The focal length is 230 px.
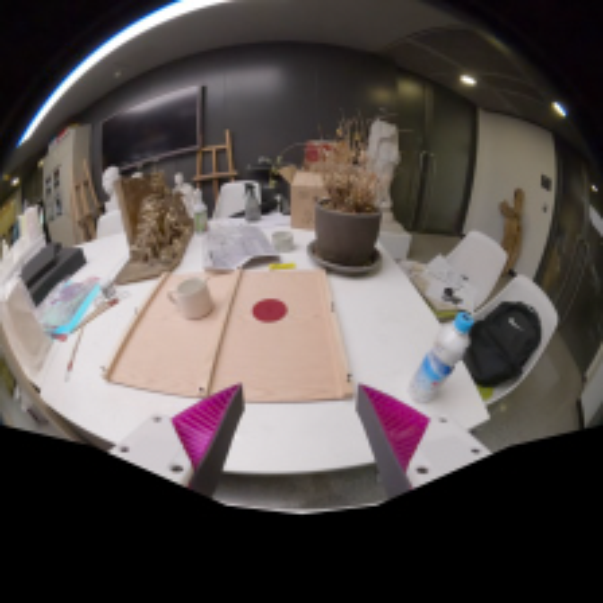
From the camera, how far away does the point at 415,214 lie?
305.5 centimetres

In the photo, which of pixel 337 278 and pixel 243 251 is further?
pixel 243 251

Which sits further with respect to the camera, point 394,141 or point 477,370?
point 394,141

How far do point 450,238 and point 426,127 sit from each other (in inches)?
74.08

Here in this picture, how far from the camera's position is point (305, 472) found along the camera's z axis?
304 millimetres

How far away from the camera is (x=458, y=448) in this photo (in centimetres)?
6.5

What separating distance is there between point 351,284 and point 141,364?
634mm

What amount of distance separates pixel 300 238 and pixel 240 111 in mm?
2098

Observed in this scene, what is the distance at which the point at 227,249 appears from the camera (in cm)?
88.8

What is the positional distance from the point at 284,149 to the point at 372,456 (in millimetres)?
2733

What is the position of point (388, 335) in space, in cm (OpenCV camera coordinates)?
(21.2, 8.6, 55.1)

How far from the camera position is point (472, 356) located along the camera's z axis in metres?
0.779

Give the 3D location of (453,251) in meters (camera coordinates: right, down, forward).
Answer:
(1.009, -0.325, 1.316)

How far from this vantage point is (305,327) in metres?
0.567

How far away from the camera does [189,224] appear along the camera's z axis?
1041 mm

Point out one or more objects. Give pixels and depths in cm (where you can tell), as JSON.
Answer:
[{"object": "dark pot", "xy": [348, 235], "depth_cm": 69.3}, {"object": "round white worktop", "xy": [378, 324], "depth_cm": 57.9}, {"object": "brown cardboard sheet", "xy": [243, 337], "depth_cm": 53.0}, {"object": "small pale cup", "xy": [189, 297], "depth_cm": 53.0}, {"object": "plastic water bottle", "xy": [442, 353]}, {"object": "small red disc", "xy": [270, 310], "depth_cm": 60.9}]

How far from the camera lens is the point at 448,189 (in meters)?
2.816
